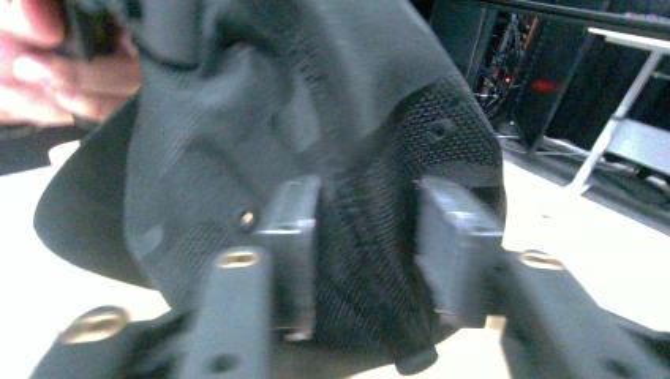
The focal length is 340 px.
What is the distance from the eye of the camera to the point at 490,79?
1.958 meters

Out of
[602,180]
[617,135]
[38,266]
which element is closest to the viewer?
[38,266]

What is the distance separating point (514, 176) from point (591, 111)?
65.43 inches

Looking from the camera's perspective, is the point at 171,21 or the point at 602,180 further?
the point at 602,180

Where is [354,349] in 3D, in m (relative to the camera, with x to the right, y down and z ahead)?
(0.007, 0.053, 0.113)

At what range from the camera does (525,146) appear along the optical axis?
1802mm

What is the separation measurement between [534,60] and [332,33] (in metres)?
2.233

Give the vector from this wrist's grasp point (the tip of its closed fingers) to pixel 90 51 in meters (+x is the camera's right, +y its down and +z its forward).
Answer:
(-0.112, -0.065, 0.032)

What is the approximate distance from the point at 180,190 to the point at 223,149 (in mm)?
18

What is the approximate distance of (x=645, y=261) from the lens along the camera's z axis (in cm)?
42.1

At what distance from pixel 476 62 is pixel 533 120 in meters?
0.508

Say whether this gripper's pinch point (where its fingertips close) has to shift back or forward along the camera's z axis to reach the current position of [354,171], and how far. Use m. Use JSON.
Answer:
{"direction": "back", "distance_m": 0.019}

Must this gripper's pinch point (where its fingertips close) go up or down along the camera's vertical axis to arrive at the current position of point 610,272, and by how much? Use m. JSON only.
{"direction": "down", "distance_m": 0.092}

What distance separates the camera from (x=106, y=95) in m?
0.173

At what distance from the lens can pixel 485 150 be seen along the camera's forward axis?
3.81 inches

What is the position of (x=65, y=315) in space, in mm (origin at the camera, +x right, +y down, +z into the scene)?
(-241, 113, 305)

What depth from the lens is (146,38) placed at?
4.20 inches

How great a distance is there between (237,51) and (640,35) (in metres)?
1.186

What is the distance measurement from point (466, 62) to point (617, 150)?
2.488ft

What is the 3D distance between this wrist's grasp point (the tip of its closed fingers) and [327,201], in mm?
20

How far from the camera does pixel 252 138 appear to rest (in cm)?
10.1

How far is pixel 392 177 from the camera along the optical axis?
9.6cm

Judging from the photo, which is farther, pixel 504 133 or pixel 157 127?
pixel 504 133

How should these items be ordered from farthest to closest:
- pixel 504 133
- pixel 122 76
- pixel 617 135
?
pixel 504 133
pixel 617 135
pixel 122 76

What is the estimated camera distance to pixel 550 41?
1.762 m

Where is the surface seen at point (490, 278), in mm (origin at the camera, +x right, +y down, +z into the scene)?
(33, 19, 73)
